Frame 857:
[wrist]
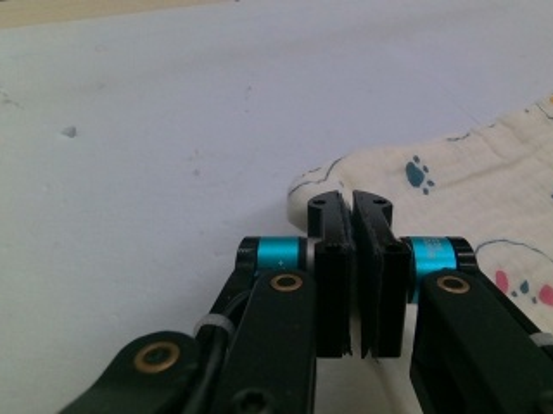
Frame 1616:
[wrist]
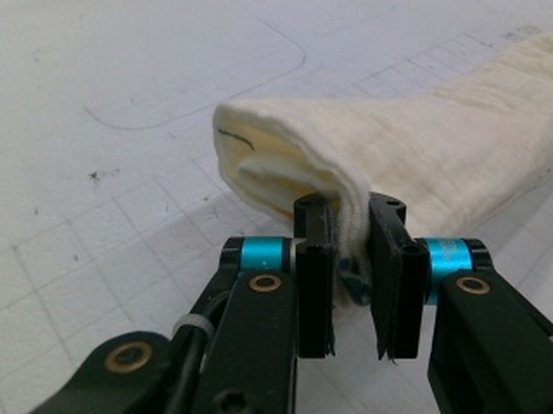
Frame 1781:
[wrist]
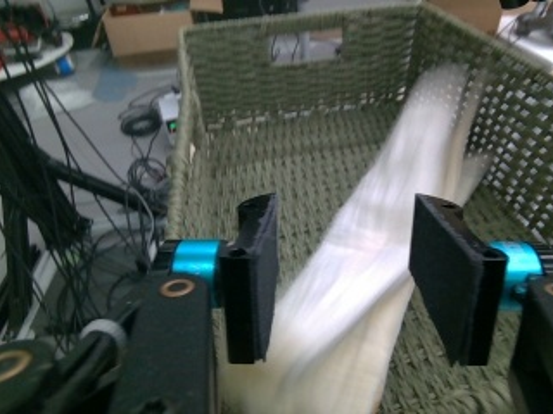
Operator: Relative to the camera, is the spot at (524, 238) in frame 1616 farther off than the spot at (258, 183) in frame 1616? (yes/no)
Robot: yes
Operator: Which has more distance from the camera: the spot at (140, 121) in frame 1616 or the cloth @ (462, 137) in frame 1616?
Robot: spot at (140, 121) in frame 1616
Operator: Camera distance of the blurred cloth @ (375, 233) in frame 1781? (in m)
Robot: 0.276
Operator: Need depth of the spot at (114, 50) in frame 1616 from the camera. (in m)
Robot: 0.249
